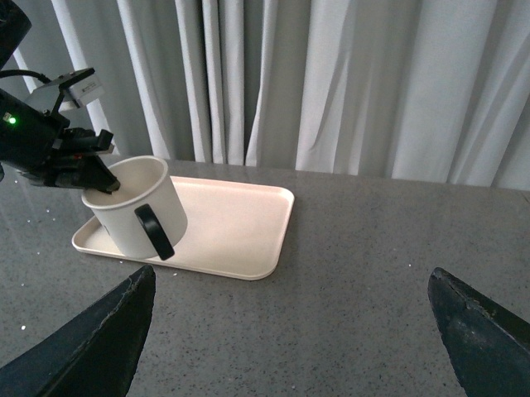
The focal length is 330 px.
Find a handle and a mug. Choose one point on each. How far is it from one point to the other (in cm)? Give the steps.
Handle: pixel (156, 231), depth ≈ 34.1 cm
Mug: pixel (137, 207), depth ≈ 34.0 cm
Gap across the image ≈ 3.2 cm
Depth gap = 34.1 − 34.0 = 0.1 cm
Total distance = √(gap across the image² + depth gap²) = √(3.2² + 0.1²) = 3.2 cm
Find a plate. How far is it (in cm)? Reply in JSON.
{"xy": [240, 235], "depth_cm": 49.8}
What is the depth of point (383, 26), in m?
0.505
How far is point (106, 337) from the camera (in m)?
0.073
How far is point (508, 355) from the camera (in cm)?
7.1
